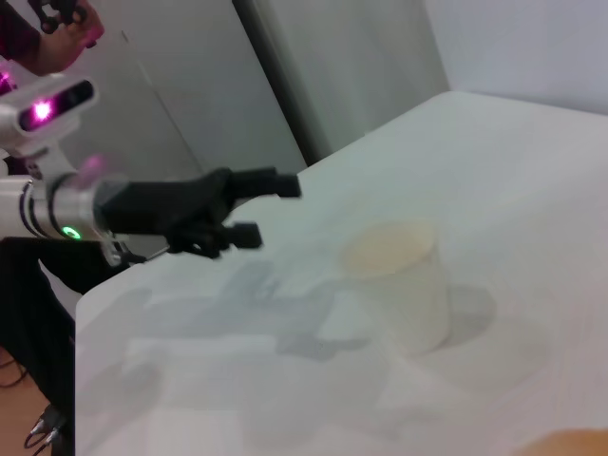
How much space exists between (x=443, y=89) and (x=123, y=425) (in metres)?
0.68

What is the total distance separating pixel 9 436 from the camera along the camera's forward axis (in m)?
1.78

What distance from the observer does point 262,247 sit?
2.218 feet

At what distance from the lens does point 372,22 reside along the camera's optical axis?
46.18 inches

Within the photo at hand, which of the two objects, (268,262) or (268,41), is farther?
(268,41)

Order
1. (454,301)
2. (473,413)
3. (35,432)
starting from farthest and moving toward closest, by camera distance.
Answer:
(35,432), (454,301), (473,413)

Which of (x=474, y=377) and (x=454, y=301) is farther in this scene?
(x=454, y=301)

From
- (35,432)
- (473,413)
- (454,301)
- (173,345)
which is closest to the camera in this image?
(473,413)

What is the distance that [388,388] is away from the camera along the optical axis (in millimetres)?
411

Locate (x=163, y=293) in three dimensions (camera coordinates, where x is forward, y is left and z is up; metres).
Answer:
(0.675, 0.172, -0.074)

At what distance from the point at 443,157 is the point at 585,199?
21.0 cm

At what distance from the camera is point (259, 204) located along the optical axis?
2.585 ft

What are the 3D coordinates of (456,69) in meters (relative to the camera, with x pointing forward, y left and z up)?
(0.840, -0.212, 0.232)

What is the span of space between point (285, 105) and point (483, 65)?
1151mm

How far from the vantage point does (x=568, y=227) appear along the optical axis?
488 millimetres

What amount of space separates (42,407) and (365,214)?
1617mm

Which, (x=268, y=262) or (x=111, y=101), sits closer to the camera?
(x=268, y=262)

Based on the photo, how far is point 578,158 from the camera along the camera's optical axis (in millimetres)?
576

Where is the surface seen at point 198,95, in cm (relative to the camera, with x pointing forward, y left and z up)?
(182.8, 35.6, 42.5)

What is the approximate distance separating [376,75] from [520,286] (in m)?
0.91

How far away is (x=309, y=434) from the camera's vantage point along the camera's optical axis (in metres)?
0.40

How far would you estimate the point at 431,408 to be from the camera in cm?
38.1

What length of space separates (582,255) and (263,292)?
0.30 m
